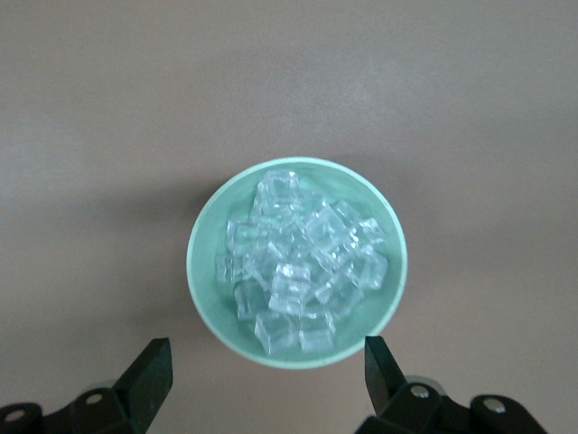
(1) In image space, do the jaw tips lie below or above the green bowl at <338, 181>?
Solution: Below
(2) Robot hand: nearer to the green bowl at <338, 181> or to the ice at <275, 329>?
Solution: The ice
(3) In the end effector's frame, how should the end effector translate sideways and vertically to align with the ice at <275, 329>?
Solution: Right 0.1 cm and down 2.2 cm
